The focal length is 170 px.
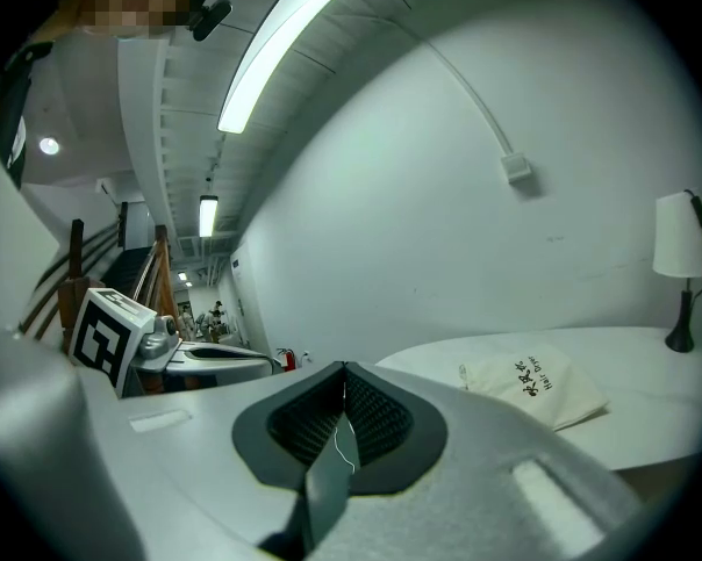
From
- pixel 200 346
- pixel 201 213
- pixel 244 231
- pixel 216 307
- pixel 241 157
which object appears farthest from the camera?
pixel 216 307

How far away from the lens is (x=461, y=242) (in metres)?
0.612

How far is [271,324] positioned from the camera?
2.192 metres

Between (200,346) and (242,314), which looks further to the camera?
(242,314)

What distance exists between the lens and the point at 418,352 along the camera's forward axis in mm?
631

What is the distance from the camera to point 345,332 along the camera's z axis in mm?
1172

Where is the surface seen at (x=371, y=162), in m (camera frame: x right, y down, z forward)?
(0.108, -0.620, 0.810)

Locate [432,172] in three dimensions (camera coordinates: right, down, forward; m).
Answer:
(0.344, -0.450, 0.626)

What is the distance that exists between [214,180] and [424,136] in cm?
228.3

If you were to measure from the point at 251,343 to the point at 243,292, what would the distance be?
3.871 feet

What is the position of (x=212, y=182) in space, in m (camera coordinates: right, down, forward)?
(-1.684, -1.181, 1.623)

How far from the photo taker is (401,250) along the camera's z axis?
799mm

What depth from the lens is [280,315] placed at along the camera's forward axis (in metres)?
1.906

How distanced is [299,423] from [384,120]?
1.105 m

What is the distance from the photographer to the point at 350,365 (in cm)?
10.1

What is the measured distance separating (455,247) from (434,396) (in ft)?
2.331

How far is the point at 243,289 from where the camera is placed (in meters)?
2.871

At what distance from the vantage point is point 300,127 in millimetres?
1163

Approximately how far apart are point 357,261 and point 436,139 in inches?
28.26

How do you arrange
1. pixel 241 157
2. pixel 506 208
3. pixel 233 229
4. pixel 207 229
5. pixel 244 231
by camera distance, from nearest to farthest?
pixel 506 208
pixel 241 157
pixel 207 229
pixel 244 231
pixel 233 229

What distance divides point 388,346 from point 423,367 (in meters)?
0.418

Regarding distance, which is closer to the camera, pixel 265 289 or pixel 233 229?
pixel 265 289
